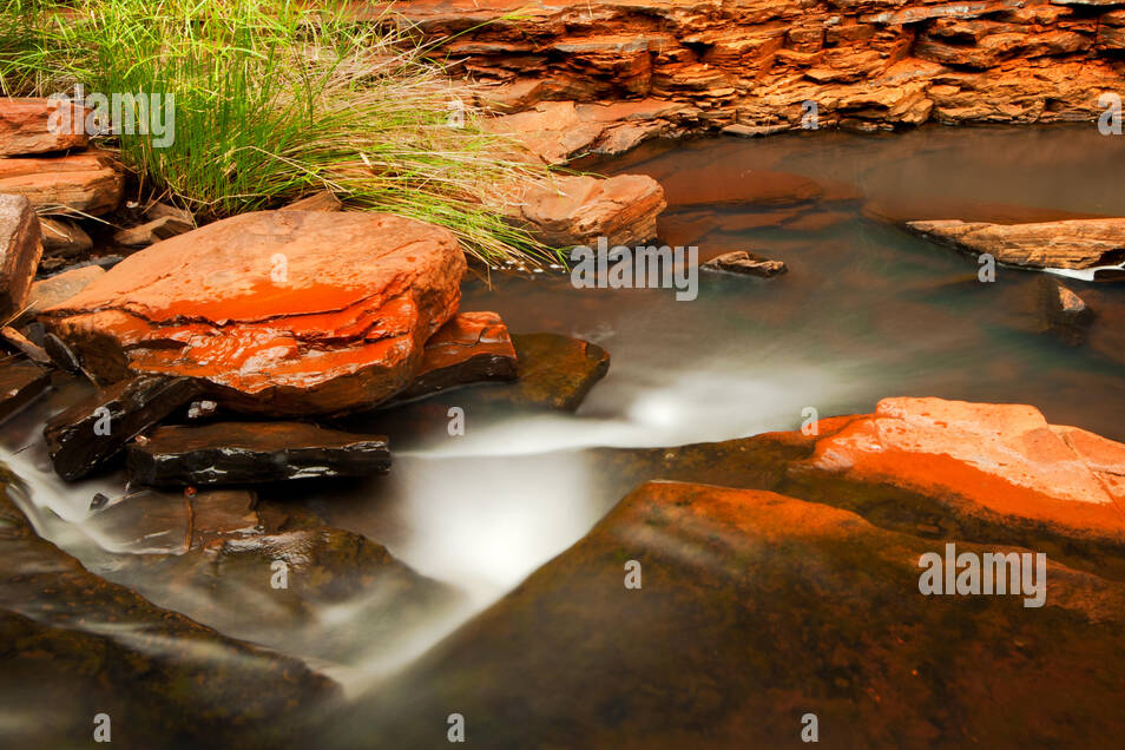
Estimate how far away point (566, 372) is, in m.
3.547
